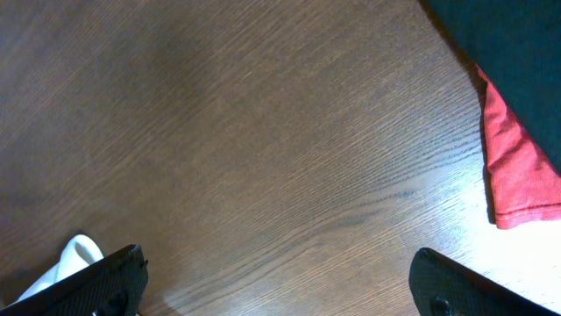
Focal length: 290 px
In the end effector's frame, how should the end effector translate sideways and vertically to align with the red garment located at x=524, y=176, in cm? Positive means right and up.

[19.7, -3.7]

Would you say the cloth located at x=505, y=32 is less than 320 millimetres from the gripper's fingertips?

Yep

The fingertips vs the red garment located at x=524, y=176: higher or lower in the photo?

Lower

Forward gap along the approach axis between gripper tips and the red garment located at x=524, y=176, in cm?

12.8

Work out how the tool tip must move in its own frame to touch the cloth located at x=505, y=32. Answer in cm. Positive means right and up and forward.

[16.2, 6.9, 15.0]

